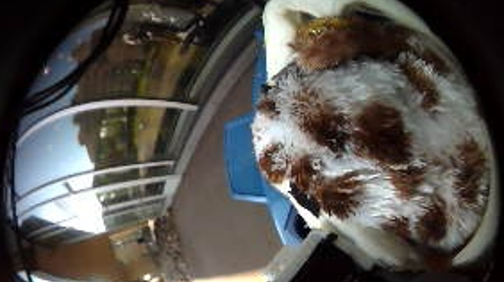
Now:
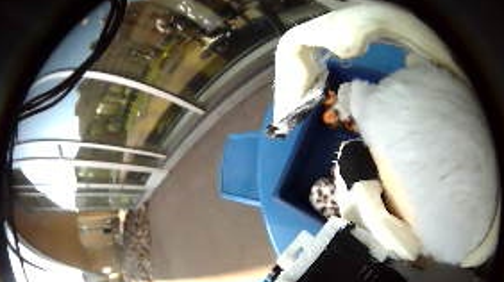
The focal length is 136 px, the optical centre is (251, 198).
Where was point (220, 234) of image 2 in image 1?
[244, 231]
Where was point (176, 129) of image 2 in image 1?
[176, 132]
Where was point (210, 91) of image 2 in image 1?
[197, 85]
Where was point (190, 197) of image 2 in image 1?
[207, 197]
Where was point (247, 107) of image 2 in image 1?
[243, 89]
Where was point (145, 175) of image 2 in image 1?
[161, 185]
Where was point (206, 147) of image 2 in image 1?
[211, 142]
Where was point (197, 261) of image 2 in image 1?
[227, 259]
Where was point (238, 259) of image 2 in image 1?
[267, 254]
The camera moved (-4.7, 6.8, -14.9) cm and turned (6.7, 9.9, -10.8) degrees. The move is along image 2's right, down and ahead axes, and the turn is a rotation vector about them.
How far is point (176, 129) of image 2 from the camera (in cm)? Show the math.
Same point in image 1: (176, 132)
Lens distortion: too large to triangulate
Estimated depth ≈ 172.9 cm
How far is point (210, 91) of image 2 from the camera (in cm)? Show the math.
Same point in image 1: (197, 85)
Lens distortion: too large to triangulate
Estimated depth ≈ 135.5 cm
